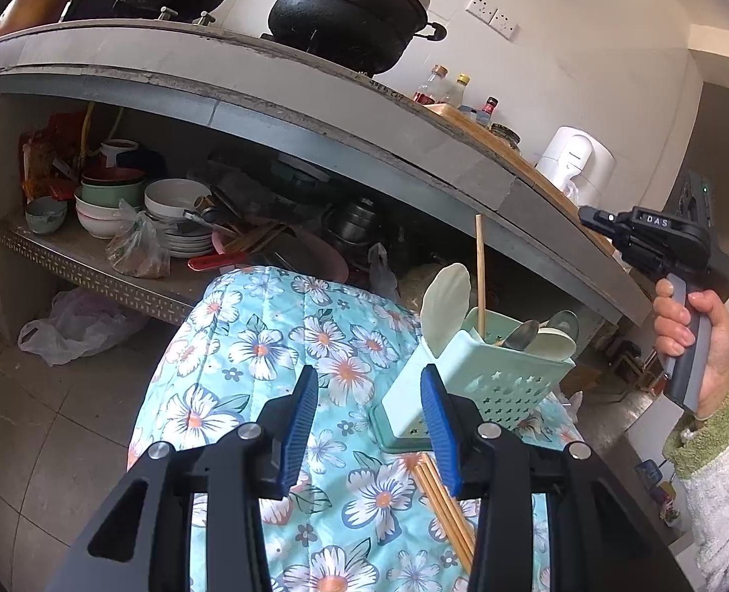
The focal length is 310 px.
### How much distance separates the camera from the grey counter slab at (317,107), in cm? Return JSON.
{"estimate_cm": 27.7}

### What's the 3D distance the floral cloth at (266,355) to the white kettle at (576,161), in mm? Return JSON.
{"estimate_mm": 845}

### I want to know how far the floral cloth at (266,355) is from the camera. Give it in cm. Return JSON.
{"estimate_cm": 28.6}

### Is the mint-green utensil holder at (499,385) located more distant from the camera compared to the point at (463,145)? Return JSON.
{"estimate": false}

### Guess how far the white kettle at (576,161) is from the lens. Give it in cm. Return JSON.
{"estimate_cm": 62.5}

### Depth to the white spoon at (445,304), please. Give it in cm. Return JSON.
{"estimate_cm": 26.1}

